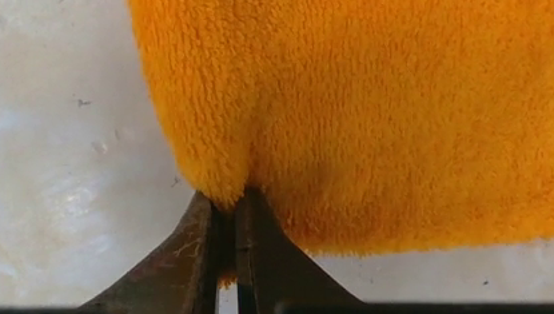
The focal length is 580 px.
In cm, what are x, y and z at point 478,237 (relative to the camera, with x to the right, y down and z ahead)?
(5.3, 2.1, 15.7)

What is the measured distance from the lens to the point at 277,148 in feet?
0.447

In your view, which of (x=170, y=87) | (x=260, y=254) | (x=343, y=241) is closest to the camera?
(x=260, y=254)

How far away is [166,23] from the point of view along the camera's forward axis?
0.403 feet

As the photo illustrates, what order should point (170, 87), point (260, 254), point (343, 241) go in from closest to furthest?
1. point (260, 254)
2. point (170, 87)
3. point (343, 241)

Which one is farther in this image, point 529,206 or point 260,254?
point 529,206

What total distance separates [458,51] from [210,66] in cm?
5.8

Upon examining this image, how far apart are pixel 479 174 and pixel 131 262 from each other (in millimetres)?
94

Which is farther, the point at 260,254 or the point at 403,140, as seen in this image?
the point at 403,140

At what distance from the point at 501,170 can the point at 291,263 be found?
0.078 meters

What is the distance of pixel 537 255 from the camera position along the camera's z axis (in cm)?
18.0

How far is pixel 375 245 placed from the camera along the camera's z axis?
0.153 metres

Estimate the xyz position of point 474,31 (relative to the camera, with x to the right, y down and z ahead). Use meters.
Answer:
(0.045, -0.029, 0.133)

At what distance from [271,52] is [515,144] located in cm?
6.7

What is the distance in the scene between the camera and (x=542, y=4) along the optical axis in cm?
13.4

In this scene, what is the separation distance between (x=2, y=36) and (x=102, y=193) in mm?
45

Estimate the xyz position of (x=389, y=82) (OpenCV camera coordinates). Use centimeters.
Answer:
(2.6, -1.8, 13.5)

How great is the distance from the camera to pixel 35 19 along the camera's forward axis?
5.02 inches

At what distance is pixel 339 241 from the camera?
15.0 centimetres

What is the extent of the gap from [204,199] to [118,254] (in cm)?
3.9

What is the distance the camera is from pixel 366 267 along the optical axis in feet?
0.558

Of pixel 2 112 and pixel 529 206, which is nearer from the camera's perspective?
pixel 2 112

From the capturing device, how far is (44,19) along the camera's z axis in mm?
128
